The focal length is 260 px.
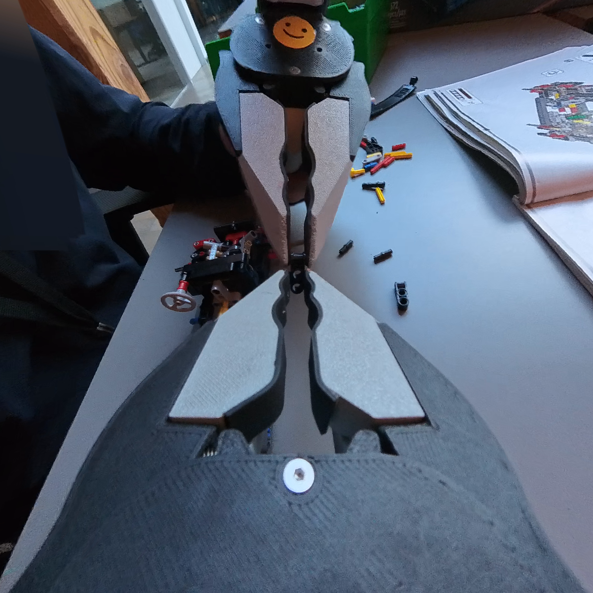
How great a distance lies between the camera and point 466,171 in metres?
0.257

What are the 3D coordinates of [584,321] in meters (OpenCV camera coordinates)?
(0.175, 0.015, 0.158)

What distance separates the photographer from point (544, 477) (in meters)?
0.124

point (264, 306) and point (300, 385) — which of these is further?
point (300, 385)

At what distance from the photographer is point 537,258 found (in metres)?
0.188

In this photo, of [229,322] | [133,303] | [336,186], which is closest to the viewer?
[229,322]

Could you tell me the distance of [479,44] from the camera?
0.414 m

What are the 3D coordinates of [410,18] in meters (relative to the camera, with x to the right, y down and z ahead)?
(0.221, -0.543, 0.510)

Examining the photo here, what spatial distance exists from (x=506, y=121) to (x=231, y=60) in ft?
0.901

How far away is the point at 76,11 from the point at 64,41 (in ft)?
0.269

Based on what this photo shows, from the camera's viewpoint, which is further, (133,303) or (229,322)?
(133,303)

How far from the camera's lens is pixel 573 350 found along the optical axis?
151mm

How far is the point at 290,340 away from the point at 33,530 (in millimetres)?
207

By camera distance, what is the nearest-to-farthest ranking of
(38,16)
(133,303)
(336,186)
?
1. (336,186)
2. (133,303)
3. (38,16)

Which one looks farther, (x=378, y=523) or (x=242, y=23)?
(x=242, y=23)

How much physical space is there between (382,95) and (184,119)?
299 millimetres

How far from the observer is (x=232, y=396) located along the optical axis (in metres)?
0.069

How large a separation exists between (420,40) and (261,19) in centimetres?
51.3

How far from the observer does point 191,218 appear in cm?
33.6

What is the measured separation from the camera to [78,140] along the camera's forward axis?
302 mm

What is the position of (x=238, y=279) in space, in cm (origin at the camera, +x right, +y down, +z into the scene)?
(-4.4, -1.3, 19.7)

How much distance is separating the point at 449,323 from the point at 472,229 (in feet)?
0.307

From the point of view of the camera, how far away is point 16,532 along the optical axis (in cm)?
23.3
